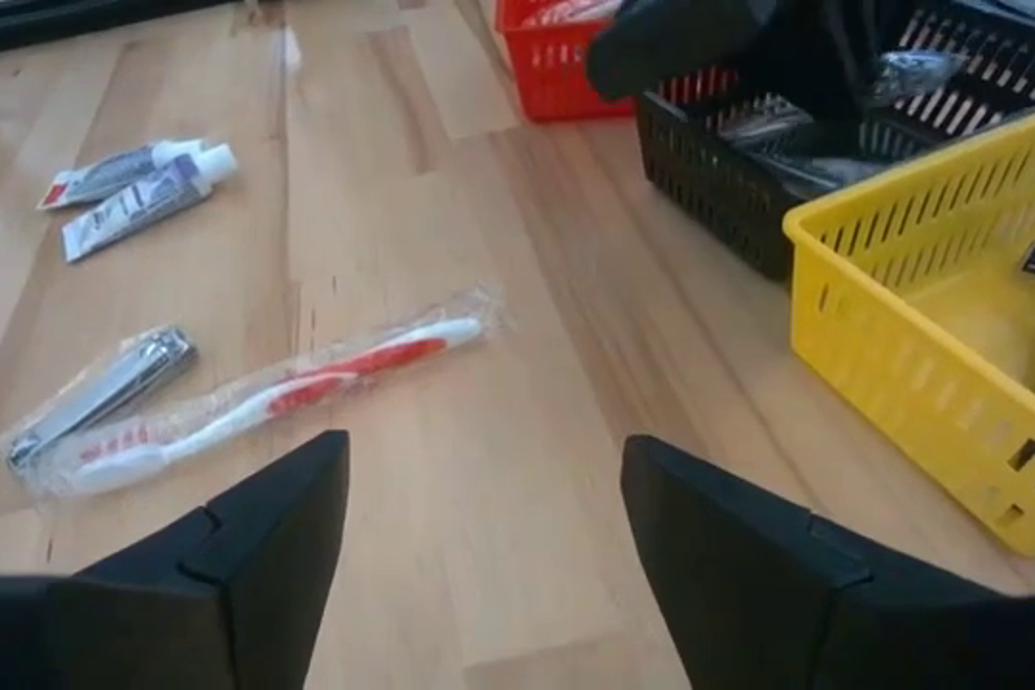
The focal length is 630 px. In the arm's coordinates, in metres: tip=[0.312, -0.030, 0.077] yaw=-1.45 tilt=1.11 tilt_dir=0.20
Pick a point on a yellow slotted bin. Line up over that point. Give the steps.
Yellow slotted bin: at (924, 328)
Going straight down, the gripper lands at: (522, 631)
Error right in the picture ~ 0.108 m
Error up in the picture ~ 0.050 m
Picture right, in the arm's axes = (cos(yaw), sin(yaw)) = (cos(-1.45), sin(-1.45)) = (0.121, -0.993)
Picture up, in the arm's axes = (-sin(yaw), cos(yaw)) = (0.993, 0.121)
Move = error right * picture right + error up * picture up = 0.108 * (0.121, -0.993) + 0.050 * (0.993, 0.121) = (0.063, -0.101) m
Goal = tip + move = (0.312, -0.030) + (0.063, -0.101) = (0.375, -0.131) m
Distance to move = sqrt(0.063**2 + (-0.101)**2) = 0.119 m
Lined up before moving (within 0.02 m)? 0.119 >= 0.02, so no
